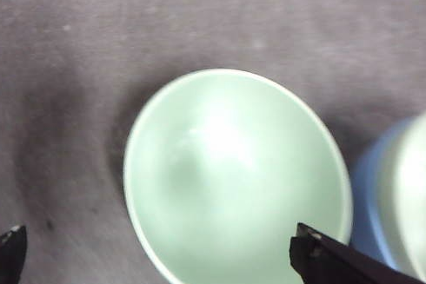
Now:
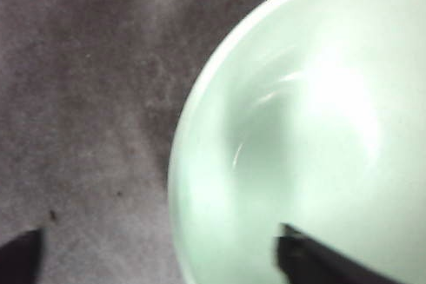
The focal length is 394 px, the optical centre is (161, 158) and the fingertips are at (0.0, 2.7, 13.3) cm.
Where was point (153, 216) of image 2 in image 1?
[118, 226]
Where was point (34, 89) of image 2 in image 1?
[40, 142]
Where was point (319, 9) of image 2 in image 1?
[203, 90]
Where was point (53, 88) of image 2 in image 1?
[52, 142]
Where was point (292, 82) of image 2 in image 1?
[195, 135]
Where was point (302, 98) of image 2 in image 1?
[204, 145]
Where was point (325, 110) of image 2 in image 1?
[219, 153]
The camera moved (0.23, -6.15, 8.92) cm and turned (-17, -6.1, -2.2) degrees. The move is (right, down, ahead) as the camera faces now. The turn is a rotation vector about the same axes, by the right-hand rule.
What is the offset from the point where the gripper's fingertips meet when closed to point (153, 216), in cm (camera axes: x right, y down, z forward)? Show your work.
In image 1: (118, 226)
Lens distortion: small
Corrected for the turn = (118, 226) rotated by (17, 6.1, 2.2) degrees = (160, 107)
Disparity in y = 107 - 216 = -109 px
Pixels from centre = 107 - 158 = -51 px
Depth = (focal length × move down - pixels from centre × move ahead) / disparity = (394 × (-6.15) - (-51) × 8.92) / (-109) = (-2423.1 - (-454.92)) / (-109) = -1968.18 / (-109) = 18.1 cm
Right of the camera = (x - centre x) × depth / focal length = (153 - 161) × 18.1 / 394 = -0.4 cm
Down from the camera = (y - centre y) × depth / focal length = (216 - 158) × 18.1 / 394 = 2.7 cm
Offset = (right, down, depth) - fingertips = (-0.4, 2.7, 18.1) - (0.0, 2.7, 13.3) = (-0.4, 0.0, 4.8) cm
Would the fingertips close on that exact spot? no
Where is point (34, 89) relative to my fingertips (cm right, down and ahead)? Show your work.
In image 1: (40, 142)
Lens distortion: small
Corrected for the turn = (40, 142) rotated by (17, 6.1, 2.2) degrees = (82, 18)
Disparity in y = 18 - 89 = -71 px
Pixels from centre = 18 - 158 = -140 px
Depth = (focal length × move down - pixels from centre × move ahead) / disparity = (394 × (-6.15) - (-140) × 8.92) / (-71) = (-2423.1 - (-1248.8)) / (-71) = -1174.3 / (-71) = 16.5 cm
Right of the camera = (x - centre x) × depth / focal length = (34 - 161) × 16.5 / 394 = -5.3 cm
Down from the camera = (y - centre y) × depth / focal length = (89 - 158) × 16.5 / 394 = -2.9 cm
Offset = (right, down, depth) - fingertips = (-5.3, -2.9, 16.5) - (0.0, 2.7, 13.3) = (-5.3, -5.6, 3.2) cm
Would the fingertips close on that exact spot? no
